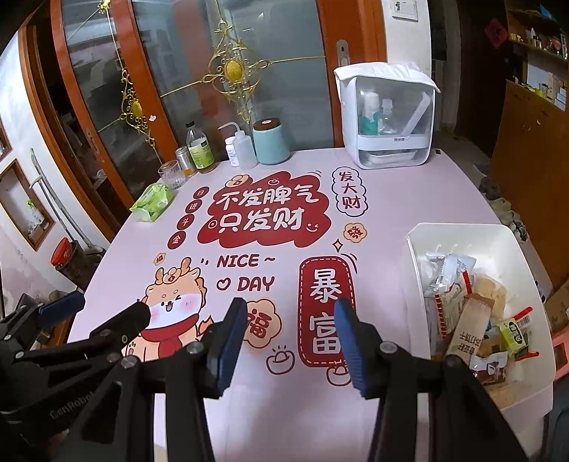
How far does the camera sit from the point at (228, 230)?
1) 30 centimeters
2) 9 centimeters
3) 55 centimeters
4) 17 centimeters
Answer: 3
Measure how far the point at (386, 356) and the point at (424, 326) are from each other.
1) 22 centimeters
2) 10 centimeters
3) 47 centimeters
Answer: 1
The point at (385, 375) is how far from the point at (228, 230)?
1) 51 centimeters
2) 103 centimeters
Answer: 1
Depth-wise, how much farther is the point at (417, 209) than the point at (424, 326)?
1) 49 centimeters
2) 26 centimeters
Answer: 2
